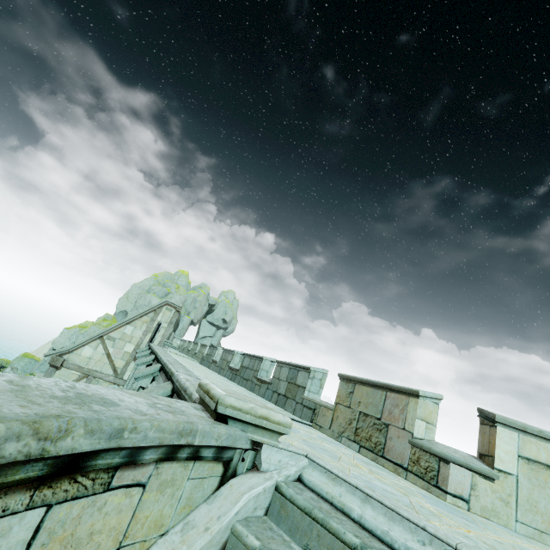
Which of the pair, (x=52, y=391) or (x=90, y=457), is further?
(x=52, y=391)

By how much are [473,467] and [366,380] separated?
7.65 ft

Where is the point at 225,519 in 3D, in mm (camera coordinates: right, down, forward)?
(-407, 2013, 2264)

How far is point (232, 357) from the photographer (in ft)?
48.2

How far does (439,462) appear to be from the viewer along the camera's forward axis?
170 inches

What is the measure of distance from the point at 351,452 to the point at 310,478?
298 cm

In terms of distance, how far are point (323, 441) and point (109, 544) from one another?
4.26 metres

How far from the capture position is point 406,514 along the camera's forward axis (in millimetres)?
2268

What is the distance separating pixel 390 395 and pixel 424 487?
154 cm

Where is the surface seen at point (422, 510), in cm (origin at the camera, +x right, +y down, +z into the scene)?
(161, 258, 301)

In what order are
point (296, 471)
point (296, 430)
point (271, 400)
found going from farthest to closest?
1. point (271, 400)
2. point (296, 430)
3. point (296, 471)

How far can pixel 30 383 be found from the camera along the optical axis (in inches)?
69.7

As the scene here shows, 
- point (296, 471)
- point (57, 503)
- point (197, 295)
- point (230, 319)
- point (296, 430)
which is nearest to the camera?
point (57, 503)

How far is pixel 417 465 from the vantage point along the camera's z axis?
15.0ft

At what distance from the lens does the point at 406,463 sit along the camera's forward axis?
4.73m

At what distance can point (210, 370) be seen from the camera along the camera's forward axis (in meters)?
15.9

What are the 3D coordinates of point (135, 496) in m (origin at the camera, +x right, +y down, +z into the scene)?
(-1.05, 1.67, 2.07)

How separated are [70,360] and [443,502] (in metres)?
20.5

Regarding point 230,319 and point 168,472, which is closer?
point 168,472

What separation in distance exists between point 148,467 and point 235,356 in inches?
509

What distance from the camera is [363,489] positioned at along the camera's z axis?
2553 millimetres

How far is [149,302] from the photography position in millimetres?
34469

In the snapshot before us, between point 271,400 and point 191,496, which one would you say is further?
point 271,400
